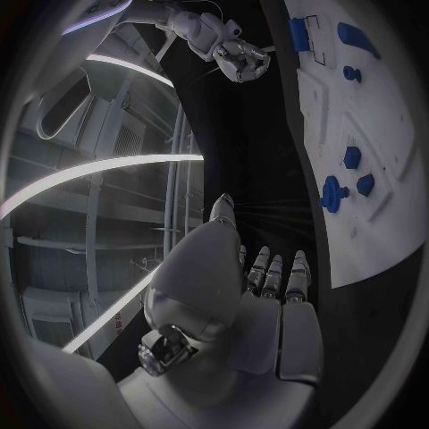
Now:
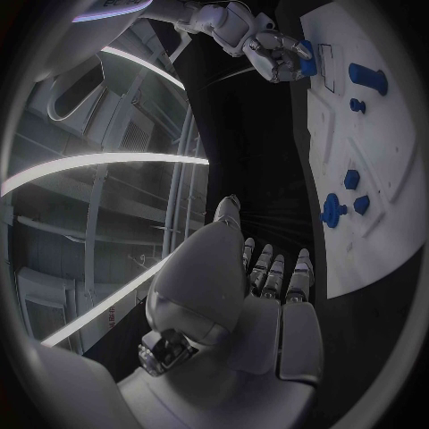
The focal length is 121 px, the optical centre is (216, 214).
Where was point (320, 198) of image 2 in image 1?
[318, 183]
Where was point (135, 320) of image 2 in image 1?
[140, 324]
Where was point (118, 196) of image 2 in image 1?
[115, 202]
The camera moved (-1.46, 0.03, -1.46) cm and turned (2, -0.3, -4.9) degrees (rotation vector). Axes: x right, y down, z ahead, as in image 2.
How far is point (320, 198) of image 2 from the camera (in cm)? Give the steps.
In image 1: (318, 183)
Lens distortion: too large to triangulate
Depth by eye: about 25.1 cm
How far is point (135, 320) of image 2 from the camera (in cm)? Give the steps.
In image 1: (140, 324)
Lens distortion: too large to triangulate
Depth by eye: about 66.3 cm
